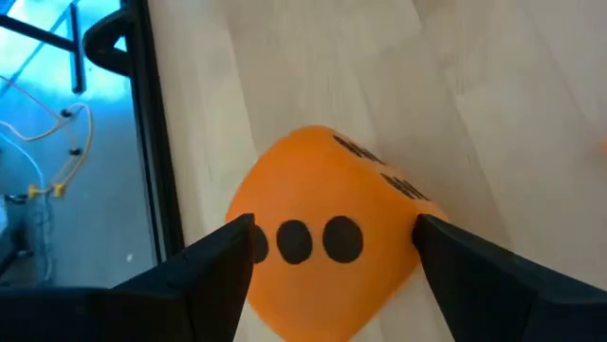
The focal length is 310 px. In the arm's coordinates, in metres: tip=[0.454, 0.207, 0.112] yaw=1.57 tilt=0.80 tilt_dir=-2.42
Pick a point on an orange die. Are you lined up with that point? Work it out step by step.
Orange die: at (326, 248)
Spot straight below the gripper: (339, 228)
Error right in the image ≈ -0.006 m
Error up in the image ≈ -0.007 m
Image right, in the arm's axes = (cos(yaw), sin(yaw)) = (cos(1.57), sin(1.57)) = (0.001, 1.000)
Image up, in the arm's axes = (-sin(yaw), cos(yaw)) = (-1.000, 0.001)
Move = error right × image right + error up × image up = -0.006 × (0.001, 1.000) + (-0.007) × (-1.000, 0.001) = (0.007, -0.006) m
New position = tip + move = (0.454, 0.207) + (0.007, -0.006) = (0.461, 0.201) m
Length of the move = √(0.007² + (-0.006)²) = 0.009 m
Lined up (within 0.02 m)? 0.009 < 0.02, so yes
